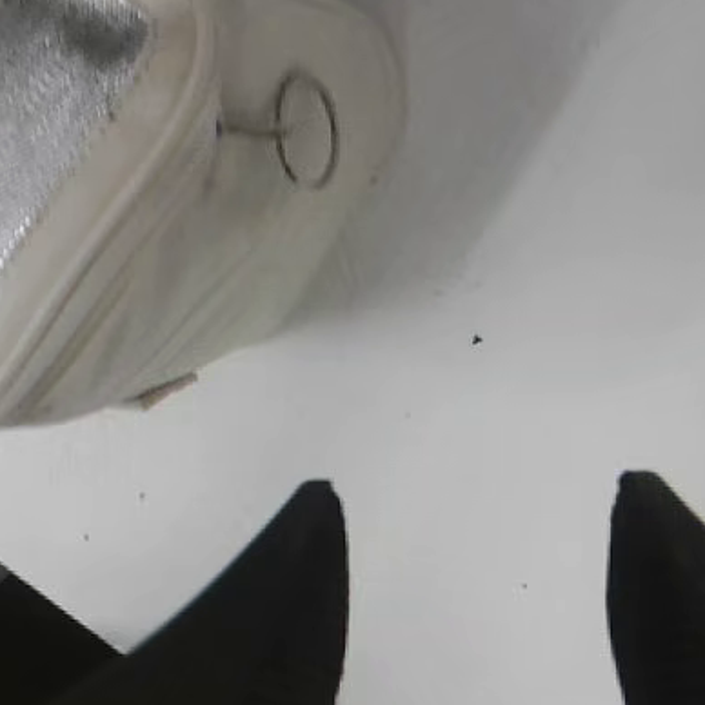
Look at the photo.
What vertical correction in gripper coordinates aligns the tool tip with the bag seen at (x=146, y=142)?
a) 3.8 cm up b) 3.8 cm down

a

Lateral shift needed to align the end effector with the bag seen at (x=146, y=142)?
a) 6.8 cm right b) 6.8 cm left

b

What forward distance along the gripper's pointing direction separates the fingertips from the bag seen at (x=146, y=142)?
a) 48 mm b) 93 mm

b

